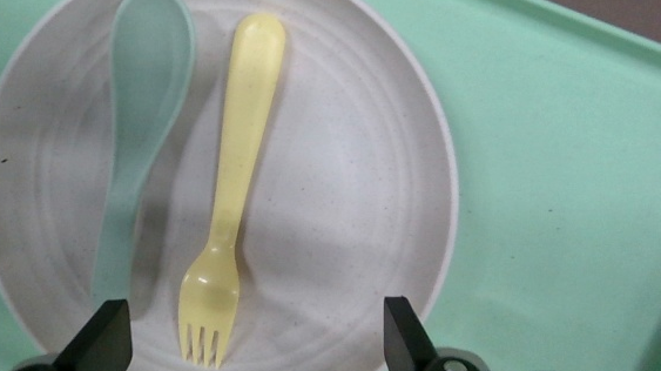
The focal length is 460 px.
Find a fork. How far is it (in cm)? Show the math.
Pixel: (208, 297)
Opposite edges: (196, 363), (260, 13)
Apparent size = sqrt((260 - 196)^2 + (363 - 13)^2) = 356 px
True size ≈ 16.1 cm
Depth = focal length * true size / apparent size = 460 * 16.1 / 356 = 20.8 cm
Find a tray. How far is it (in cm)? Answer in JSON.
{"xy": [550, 92], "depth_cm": 19.4}
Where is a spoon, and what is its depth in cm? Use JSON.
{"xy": [153, 51], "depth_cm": 18.5}
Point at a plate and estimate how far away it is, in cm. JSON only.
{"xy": [351, 215], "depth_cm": 20.5}
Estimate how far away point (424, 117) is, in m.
0.192
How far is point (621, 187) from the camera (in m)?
0.194
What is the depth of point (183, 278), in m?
0.199
